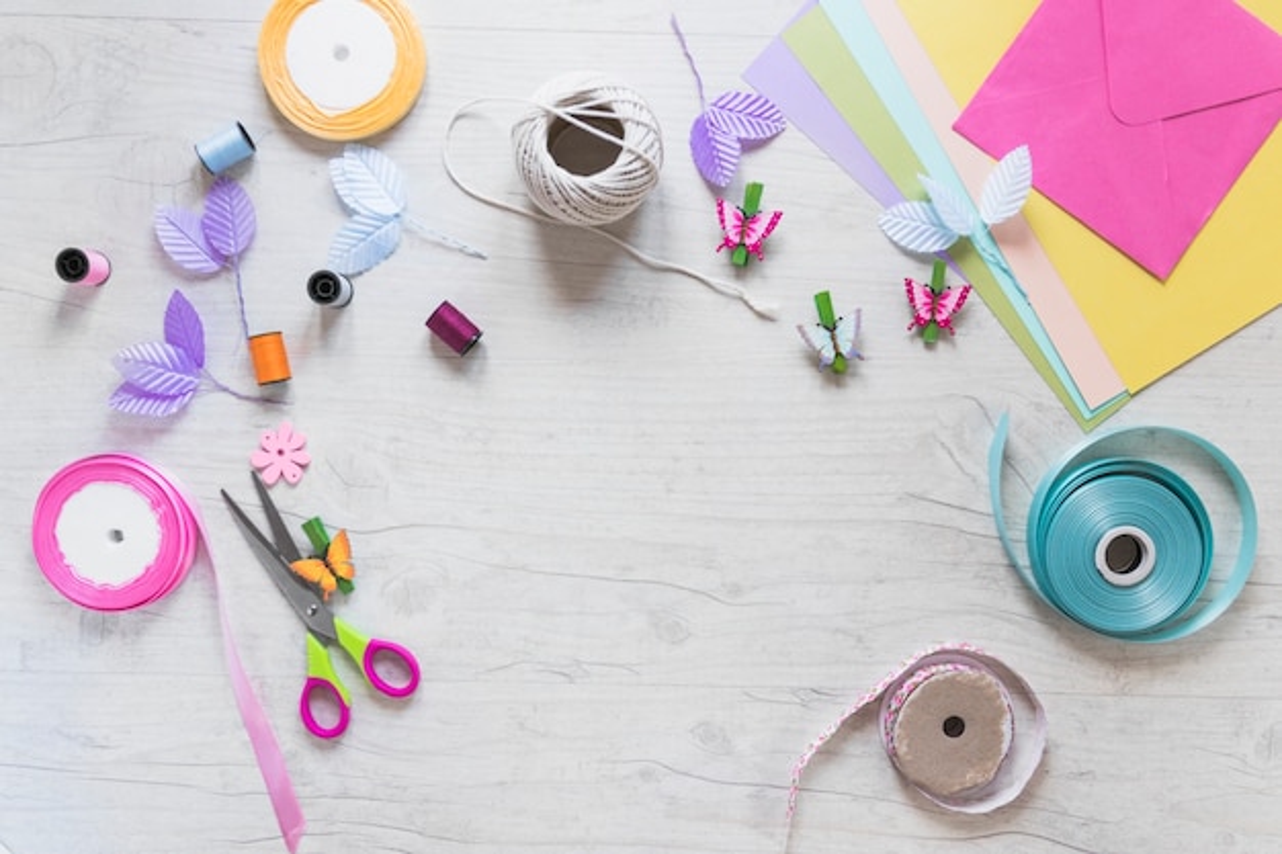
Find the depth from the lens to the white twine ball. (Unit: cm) 98.8cm
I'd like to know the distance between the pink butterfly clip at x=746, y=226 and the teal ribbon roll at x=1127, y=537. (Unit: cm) 26.5cm
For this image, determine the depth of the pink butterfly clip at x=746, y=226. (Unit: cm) 99.5cm
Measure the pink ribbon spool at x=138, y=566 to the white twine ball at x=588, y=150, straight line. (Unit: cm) 32.4cm
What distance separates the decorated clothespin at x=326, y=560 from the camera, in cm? 99.7cm
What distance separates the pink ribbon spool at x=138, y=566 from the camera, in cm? 99.7cm
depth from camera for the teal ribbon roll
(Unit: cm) 101.2cm
